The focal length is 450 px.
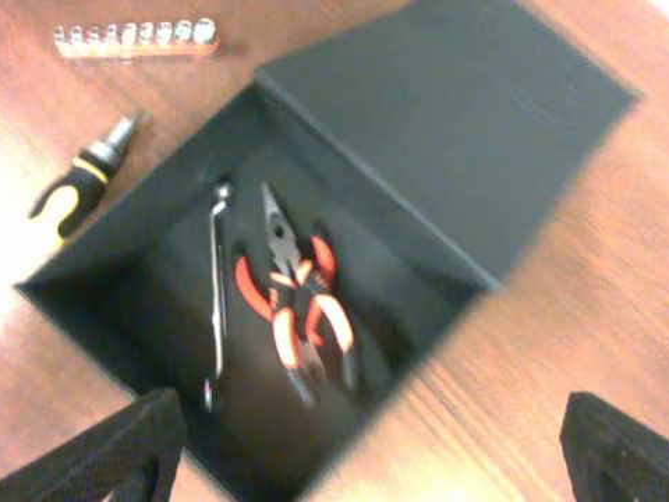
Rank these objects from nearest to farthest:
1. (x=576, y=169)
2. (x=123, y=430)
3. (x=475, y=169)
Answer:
(x=123, y=430) → (x=475, y=169) → (x=576, y=169)

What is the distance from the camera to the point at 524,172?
0.32 m

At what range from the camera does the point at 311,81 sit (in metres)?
0.29

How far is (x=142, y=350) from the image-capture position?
324mm

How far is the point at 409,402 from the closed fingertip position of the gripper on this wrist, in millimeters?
243

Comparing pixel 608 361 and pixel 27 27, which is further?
pixel 27 27

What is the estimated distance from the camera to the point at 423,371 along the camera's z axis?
1.067ft

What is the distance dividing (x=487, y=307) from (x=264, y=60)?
26.9 cm

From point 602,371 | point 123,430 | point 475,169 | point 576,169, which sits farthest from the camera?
point 576,169

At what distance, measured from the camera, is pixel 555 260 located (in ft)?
1.12

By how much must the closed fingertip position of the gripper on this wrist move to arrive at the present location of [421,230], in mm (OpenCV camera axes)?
(45, -47, 175)

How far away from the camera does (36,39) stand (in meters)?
0.38

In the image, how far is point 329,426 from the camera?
0.32m

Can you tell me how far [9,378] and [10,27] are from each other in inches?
10.92

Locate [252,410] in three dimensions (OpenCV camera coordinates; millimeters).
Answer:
(-56, 110, 319)

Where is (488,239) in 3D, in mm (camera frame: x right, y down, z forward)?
(95, -7, 271)

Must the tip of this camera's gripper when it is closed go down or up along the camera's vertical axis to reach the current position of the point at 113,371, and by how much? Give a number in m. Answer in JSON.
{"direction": "down", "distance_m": 0.031}

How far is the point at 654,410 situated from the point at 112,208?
39.6 cm

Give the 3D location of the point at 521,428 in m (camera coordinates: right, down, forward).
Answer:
(0.136, 0.129, 0.316)

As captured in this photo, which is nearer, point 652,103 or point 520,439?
point 520,439

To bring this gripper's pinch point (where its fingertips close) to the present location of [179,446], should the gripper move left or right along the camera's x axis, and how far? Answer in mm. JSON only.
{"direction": "left", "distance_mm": 40}

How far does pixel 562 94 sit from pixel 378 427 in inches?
12.24

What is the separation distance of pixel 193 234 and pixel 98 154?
8.7 centimetres

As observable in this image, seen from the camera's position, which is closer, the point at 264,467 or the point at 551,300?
the point at 264,467

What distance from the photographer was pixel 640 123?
365 mm

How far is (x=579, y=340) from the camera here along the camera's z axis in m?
0.33

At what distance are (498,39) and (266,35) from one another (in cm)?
19.9
